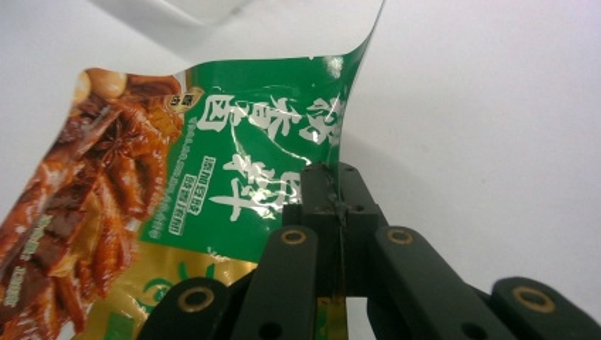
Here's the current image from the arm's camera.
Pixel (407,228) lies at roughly 7.5 cm from the camera.
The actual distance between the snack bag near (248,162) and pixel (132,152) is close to 6.3 cm.
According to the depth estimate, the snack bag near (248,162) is 15.5 cm from the camera.
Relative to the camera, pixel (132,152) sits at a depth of 16.2 cm.
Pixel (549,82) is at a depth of 18.9 cm.
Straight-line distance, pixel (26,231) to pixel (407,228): 17.9 cm.
